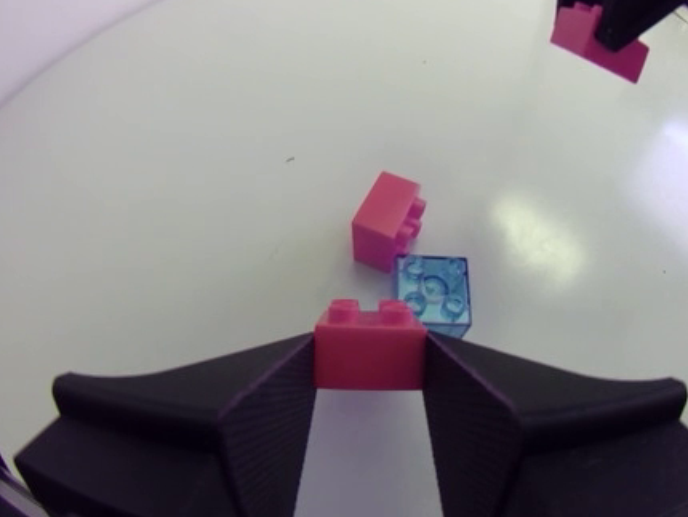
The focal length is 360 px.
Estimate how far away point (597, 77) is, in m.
0.276
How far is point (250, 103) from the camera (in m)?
0.240
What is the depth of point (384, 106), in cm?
23.5
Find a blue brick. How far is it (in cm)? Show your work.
Location: (432, 277)
Edge pixels: (394, 296), (469, 296)
Span in pixels = 469 − 394 = 75 px
Real span ≈ 3.1 cm
Distance from the camera = focal length × real span / span in pixels = 360 × 3.1 / 75 = 14.9 cm
